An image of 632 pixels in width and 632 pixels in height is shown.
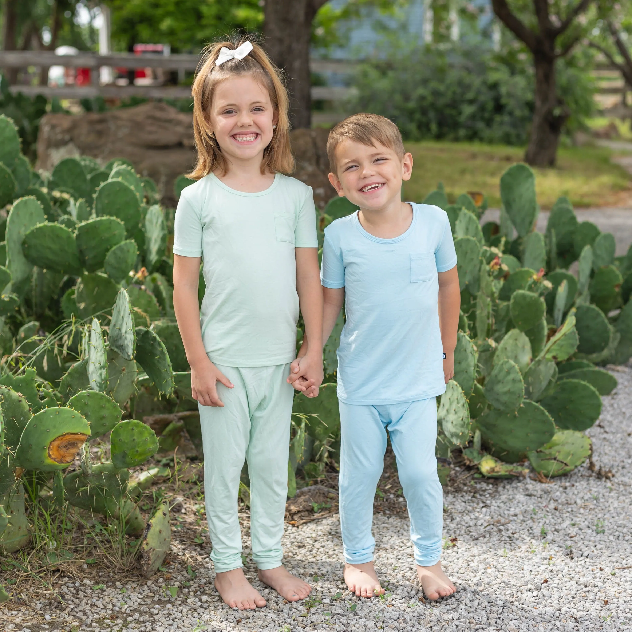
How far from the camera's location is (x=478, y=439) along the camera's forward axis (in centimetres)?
292

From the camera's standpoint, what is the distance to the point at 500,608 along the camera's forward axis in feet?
6.79

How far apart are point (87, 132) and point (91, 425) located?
532cm

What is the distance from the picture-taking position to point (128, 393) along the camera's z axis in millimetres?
2430

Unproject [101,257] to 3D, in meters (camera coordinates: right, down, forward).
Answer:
(-0.83, -0.23, 2.94)

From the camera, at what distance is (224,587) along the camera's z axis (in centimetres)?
208

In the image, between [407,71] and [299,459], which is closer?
[299,459]

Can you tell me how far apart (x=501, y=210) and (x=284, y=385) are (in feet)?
8.19

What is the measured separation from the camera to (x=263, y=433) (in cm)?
207

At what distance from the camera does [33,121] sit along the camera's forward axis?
8.01 metres

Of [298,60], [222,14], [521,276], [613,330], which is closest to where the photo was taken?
[521,276]

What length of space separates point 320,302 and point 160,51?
2705 centimetres

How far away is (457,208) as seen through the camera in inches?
145

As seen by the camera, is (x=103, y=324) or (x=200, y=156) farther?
(x=103, y=324)

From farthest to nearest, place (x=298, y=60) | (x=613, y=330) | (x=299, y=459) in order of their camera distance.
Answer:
(x=298, y=60) > (x=613, y=330) > (x=299, y=459)

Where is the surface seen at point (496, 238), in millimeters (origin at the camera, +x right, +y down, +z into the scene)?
(983, -422, 4176)

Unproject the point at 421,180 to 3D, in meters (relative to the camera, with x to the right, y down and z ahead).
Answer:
(1.30, -1.66, 9.38)

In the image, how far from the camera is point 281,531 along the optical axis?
7.13 feet

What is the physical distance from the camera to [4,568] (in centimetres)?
211

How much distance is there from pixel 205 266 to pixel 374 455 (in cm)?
69

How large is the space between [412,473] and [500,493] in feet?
2.80

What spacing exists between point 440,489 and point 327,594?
0.43 metres

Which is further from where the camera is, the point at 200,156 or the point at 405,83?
the point at 405,83
